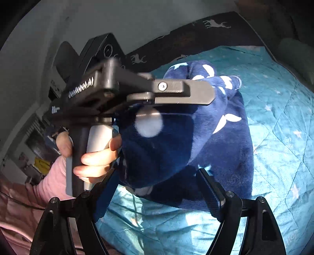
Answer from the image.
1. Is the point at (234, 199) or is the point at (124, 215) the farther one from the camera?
point at (124, 215)
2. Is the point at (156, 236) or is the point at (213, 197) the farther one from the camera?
point at (156, 236)
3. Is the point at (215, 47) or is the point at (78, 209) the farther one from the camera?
point at (215, 47)
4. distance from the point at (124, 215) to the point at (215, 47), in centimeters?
110.4
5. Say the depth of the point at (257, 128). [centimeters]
16.7
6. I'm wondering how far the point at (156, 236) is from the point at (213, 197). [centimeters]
16.4
